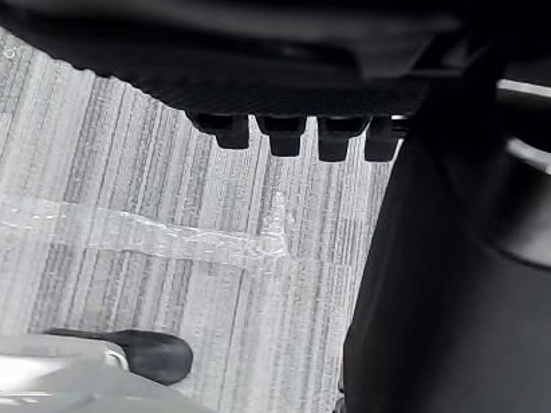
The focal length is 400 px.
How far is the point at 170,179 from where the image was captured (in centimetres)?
63.5

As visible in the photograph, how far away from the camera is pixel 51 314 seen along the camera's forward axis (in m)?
0.588

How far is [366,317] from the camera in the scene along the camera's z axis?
0.060 meters

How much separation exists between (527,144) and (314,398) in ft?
2.195

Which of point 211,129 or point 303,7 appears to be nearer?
point 303,7

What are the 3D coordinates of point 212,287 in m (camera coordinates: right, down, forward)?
(-0.094, 0.123, 0.624)

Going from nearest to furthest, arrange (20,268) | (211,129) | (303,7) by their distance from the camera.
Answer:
(303,7) → (211,129) → (20,268)

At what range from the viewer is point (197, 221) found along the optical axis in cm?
63.3

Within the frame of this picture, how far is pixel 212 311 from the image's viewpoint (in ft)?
2.036

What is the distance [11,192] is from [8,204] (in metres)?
0.017

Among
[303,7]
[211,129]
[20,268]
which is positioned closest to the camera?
[303,7]

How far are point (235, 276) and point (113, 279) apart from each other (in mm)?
171

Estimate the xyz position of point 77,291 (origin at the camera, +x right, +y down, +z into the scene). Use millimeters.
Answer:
(-275, 119, 597)

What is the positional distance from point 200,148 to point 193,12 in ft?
2.023

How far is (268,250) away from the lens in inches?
25.39

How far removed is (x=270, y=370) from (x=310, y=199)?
0.912ft

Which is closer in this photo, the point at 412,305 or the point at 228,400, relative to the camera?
the point at 412,305

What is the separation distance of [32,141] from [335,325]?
528 mm

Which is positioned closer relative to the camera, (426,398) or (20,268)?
(426,398)

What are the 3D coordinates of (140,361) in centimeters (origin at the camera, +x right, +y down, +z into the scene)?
(-17.6, 20.4, 55.3)

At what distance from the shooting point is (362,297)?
64 mm

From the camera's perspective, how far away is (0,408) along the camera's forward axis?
24.0 centimetres

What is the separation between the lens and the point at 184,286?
620 mm
